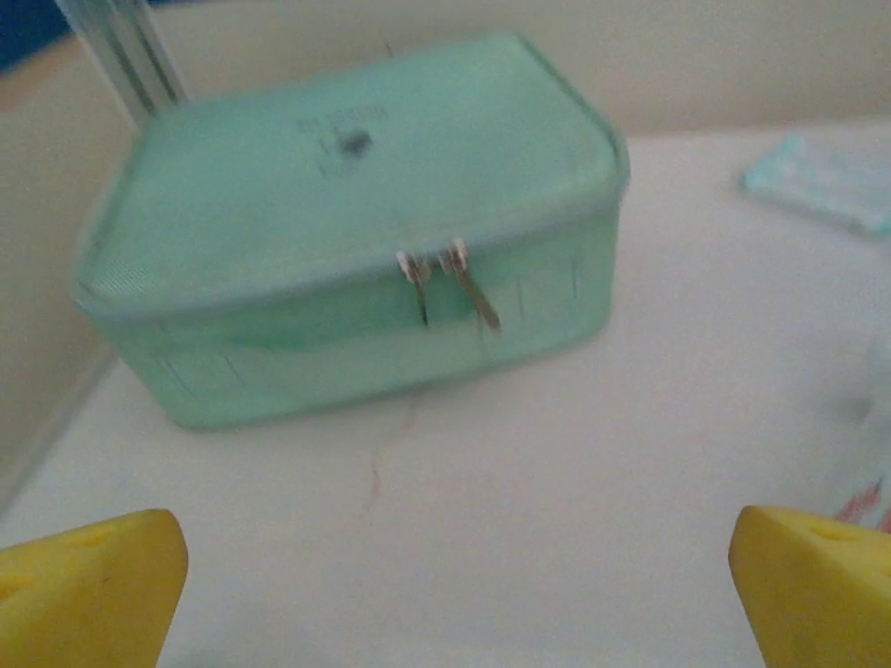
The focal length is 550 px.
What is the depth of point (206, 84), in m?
0.450
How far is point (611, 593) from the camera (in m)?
0.195
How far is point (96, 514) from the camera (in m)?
0.255
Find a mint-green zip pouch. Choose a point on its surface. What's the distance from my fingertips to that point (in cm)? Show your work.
Where the fingertips would meet: at (455, 536), depth ≈ 9.4 cm
Mint-green zip pouch: at (350, 237), depth ≈ 22.6 cm
Forward = object depth − fingertip depth = 22.6 − 9.4 = 13.2 cm
Right of the fingertips ≈ -4.1 cm
Down from the fingertips ≈ -7.4 cm
Total distance = √(forward² + right² + down²) = √(13.2² + (-4.1)² + (-7.4)²) = 15.7 cm
